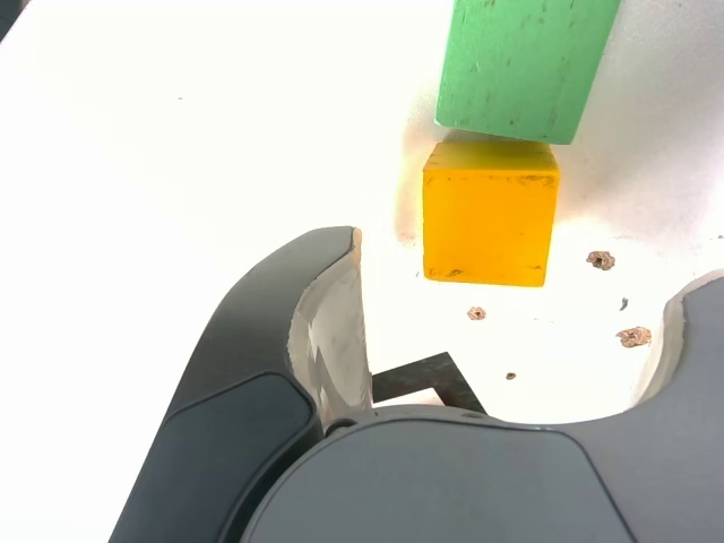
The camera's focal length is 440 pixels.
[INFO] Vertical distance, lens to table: 17.3 centimeters
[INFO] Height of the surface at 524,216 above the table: 4.0 centimeters
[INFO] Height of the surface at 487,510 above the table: 14.1 centimeters
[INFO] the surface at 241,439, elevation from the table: 13.7 centimeters
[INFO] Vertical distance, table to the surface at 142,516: 14.9 centimeters
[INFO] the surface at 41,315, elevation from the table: 0.0 centimeters
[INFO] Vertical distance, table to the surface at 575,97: 3.9 centimeters
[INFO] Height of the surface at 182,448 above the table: 14.0 centimeters
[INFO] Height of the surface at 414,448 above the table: 13.5 centimeters
